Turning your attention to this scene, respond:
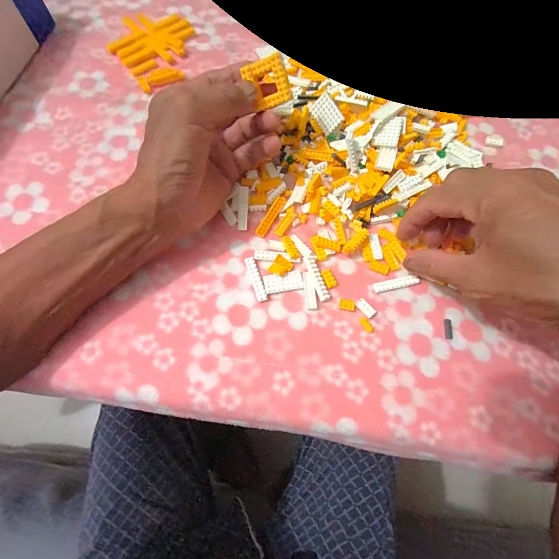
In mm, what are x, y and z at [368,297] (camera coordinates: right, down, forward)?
(75, 15, 257)

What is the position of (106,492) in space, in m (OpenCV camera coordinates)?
(-0.216, 0.267, 0.382)

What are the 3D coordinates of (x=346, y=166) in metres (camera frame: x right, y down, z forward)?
(0.064, -0.107, 0.289)

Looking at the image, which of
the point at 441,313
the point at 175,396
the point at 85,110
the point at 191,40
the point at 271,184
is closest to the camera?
the point at 175,396

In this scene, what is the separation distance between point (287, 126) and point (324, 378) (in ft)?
0.79

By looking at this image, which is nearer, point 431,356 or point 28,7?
point 431,356

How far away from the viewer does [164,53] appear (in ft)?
1.22

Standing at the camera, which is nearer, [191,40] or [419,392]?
[419,392]

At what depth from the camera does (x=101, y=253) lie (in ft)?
0.68

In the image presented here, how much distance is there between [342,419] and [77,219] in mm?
230

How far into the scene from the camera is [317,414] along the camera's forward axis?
223mm

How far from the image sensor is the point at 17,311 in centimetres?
19.3

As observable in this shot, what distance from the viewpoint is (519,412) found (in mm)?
226

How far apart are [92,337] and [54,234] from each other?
8.1cm

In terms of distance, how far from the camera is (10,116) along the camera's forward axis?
1.043ft

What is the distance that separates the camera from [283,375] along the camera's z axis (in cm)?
23.0

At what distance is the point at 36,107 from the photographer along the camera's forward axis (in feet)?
1.09

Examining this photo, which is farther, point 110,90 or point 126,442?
point 126,442

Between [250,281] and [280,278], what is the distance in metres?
0.03

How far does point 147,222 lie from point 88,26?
38.2 cm

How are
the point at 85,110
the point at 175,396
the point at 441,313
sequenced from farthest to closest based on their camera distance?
the point at 85,110 > the point at 441,313 > the point at 175,396

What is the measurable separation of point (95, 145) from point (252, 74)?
0.19 meters

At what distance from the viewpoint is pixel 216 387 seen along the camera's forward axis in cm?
22.4
